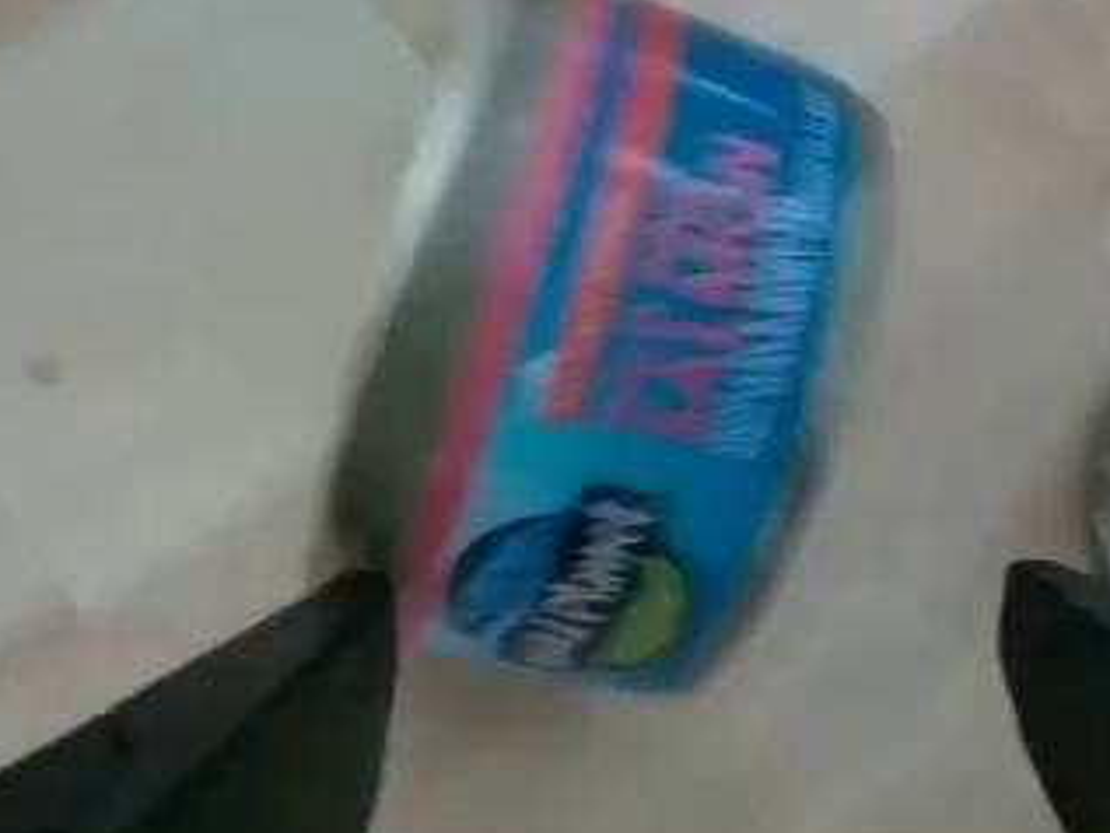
### Need to know how long the blue-and-red label at (x=632, y=379) is before moving on. (Unit: cm)
6.8 cm.

### width of the blue-and-red label at (x=632, y=379) (cm)?
3.3 cm.

